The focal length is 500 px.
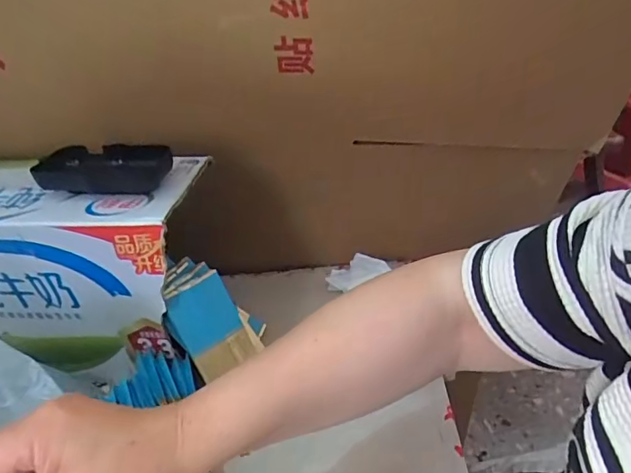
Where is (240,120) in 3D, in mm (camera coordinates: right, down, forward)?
(-75, -116, 497)

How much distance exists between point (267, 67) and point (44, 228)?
8.61 inches

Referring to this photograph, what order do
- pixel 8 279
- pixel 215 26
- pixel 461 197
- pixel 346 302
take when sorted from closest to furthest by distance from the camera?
pixel 346 302
pixel 215 26
pixel 8 279
pixel 461 197

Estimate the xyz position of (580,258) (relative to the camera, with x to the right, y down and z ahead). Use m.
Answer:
(0.136, 0.011, 0.256)

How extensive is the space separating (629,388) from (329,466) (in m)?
0.252

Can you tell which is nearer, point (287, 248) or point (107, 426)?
point (107, 426)

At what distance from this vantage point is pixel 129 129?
533mm

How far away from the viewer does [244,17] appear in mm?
372

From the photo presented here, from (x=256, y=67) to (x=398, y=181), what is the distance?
0.214 m

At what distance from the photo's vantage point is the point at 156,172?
41.6 centimetres

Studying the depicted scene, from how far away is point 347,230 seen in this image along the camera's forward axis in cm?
61.2

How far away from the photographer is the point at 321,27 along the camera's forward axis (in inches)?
14.64

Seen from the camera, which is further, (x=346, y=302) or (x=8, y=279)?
(x=8, y=279)

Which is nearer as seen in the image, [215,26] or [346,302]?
[346,302]

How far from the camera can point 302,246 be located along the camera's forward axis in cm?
62.1

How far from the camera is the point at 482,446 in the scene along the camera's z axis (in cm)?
107.9

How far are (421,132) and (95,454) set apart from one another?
0.358 m

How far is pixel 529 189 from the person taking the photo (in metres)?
0.514

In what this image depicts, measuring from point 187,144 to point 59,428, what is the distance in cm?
35.9

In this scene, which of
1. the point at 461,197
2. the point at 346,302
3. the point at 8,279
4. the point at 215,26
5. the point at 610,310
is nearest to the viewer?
the point at 610,310

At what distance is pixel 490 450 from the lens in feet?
3.544

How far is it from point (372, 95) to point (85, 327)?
338 mm

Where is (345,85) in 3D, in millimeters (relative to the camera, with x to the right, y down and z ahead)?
(26, -132, 433)
